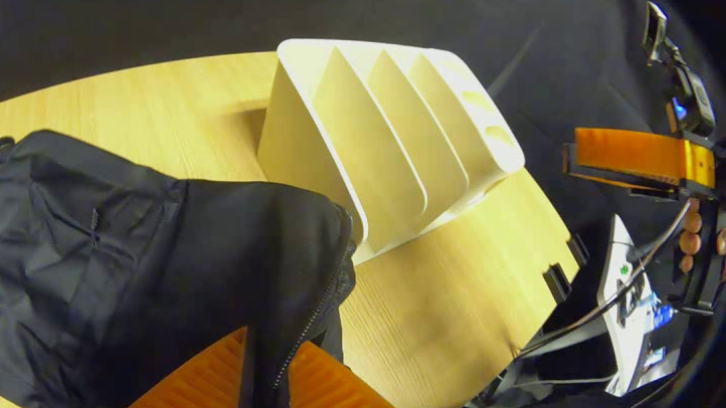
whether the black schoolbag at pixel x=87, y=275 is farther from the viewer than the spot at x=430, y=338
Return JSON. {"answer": false}
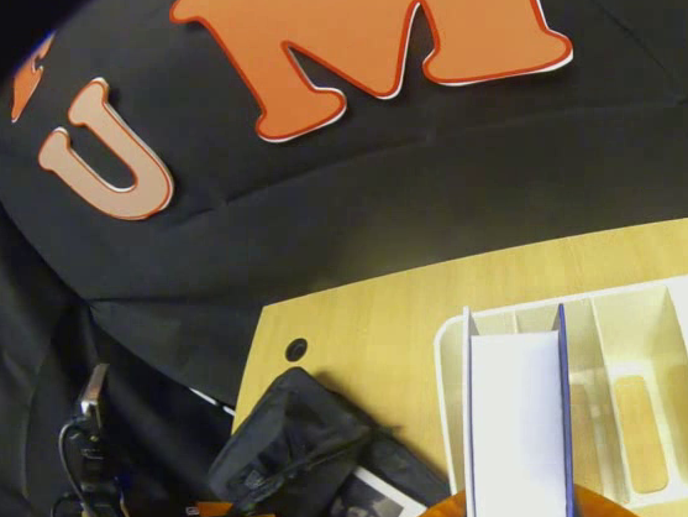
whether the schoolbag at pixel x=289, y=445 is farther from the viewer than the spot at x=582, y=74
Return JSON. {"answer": true}
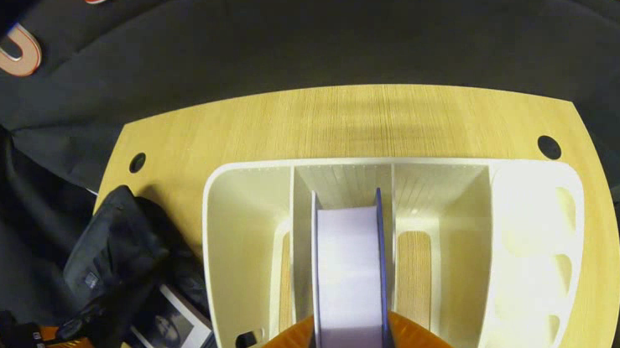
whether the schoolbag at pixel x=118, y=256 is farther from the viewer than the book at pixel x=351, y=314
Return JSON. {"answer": true}
